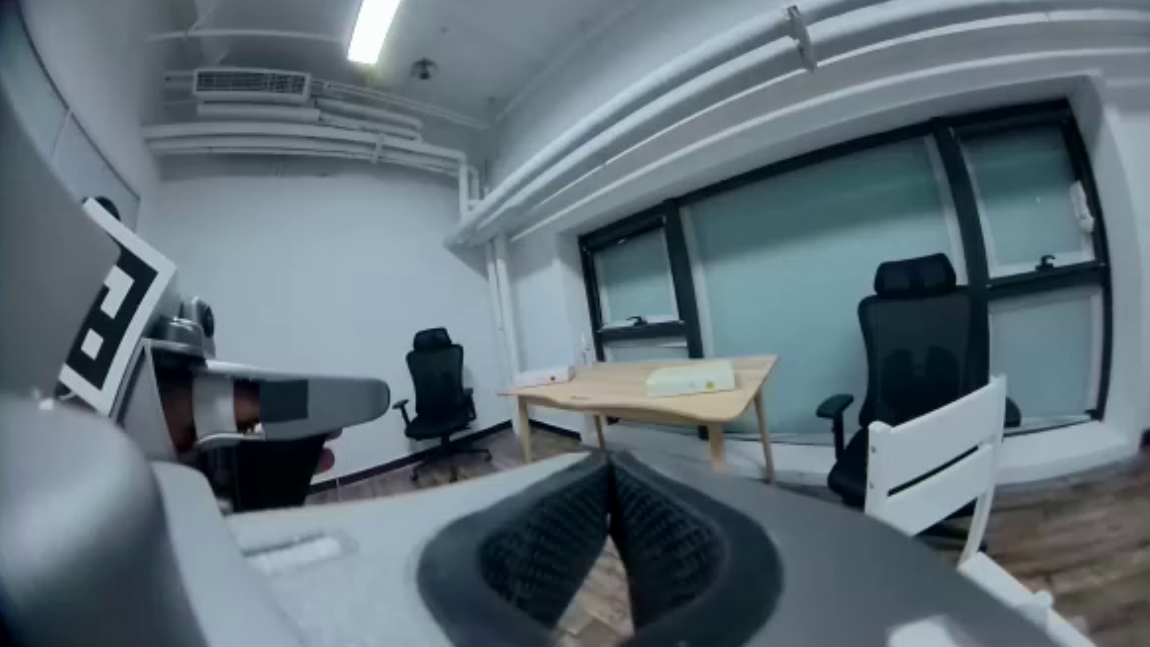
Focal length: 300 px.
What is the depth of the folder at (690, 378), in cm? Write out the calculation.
Physical size ≈ 32.9 cm
Endpoints: (645, 384), (733, 373)
Size in pixels = √((733 − 645)² + (384 − 373)²) = 89 px
Depth = focal length × physical size / size in pixels = 300 × 32.9 / 89 = 110.9 cm
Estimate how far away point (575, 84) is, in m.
2.015
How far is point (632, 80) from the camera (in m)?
1.691
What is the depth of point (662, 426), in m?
2.387
